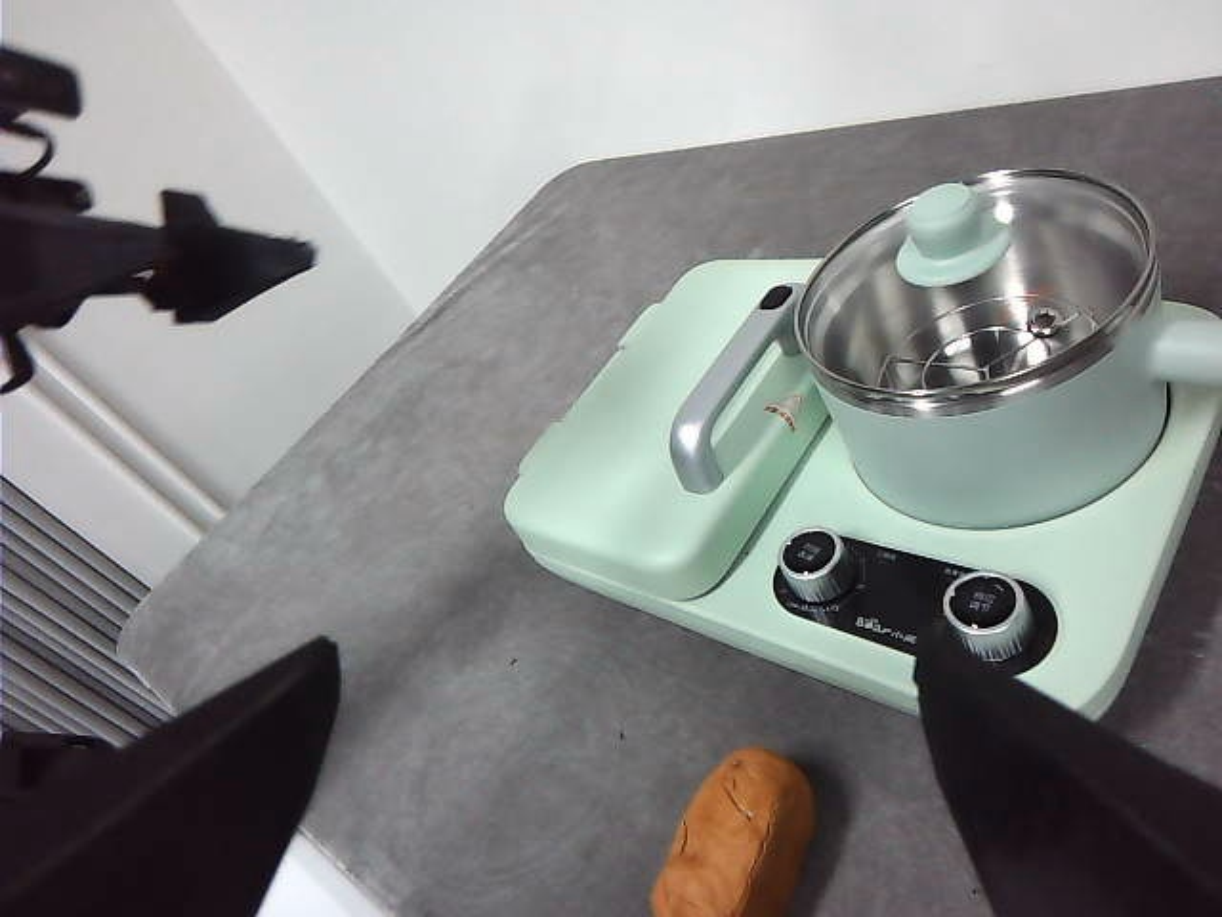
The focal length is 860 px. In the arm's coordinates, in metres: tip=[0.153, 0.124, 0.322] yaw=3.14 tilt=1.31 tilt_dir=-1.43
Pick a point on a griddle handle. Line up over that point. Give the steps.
Griddle handle: at (716, 411)
Where the gripper would land: below the image
Error right in the image: about -0.035 m
Error up in the image: about 0.295 m
Image right, in the arm's axes = (cos(yaw), sin(yaw)) = (cos(3.14), sin(3.14)) = (-1.000, 0.002)
Image up, in the arm's axes = (-sin(yaw), cos(yaw)) = (-0.002, -1.000)
Move = error right * image right + error up * image up = -0.035 * (-1.000, 0.002) + 0.295 * (-0.002, -1.000) = (0.034, -0.295) m
Target = tip + move = (0.153, 0.124) + (0.034, -0.295) = (0.187, -0.171) m
Distance to move = sqrt(0.034^2 + (-0.295)^2) = 0.297 m
Lined up before the move (within 0.02 m)? 0.297 >= 0.02, so no
